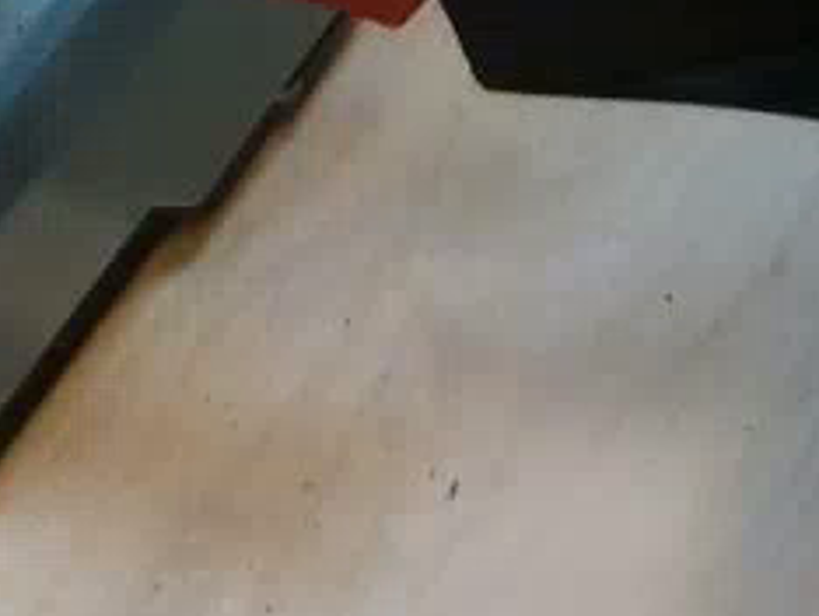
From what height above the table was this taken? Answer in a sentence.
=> The camera is at 0.311 metres.
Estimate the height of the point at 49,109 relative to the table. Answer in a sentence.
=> Its height is 0.054 metres.
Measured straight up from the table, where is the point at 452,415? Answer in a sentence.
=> Its height is 0.000 metres.
